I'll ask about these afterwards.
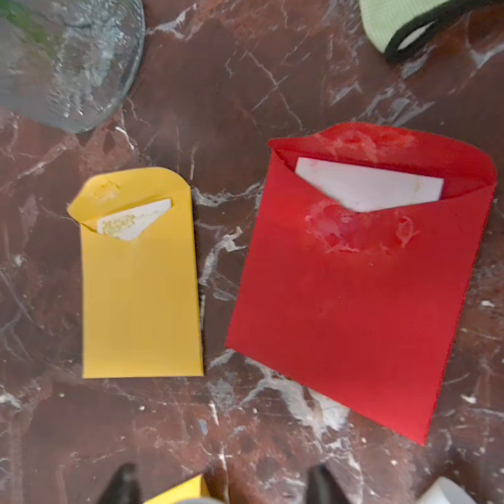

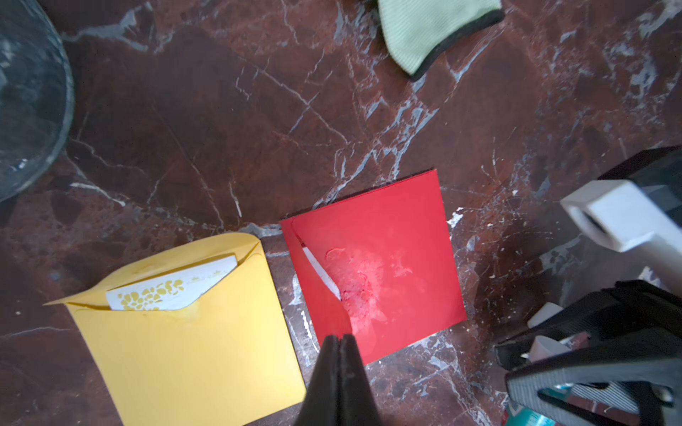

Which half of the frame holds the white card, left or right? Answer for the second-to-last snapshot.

right

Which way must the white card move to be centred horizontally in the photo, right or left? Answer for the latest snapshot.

right

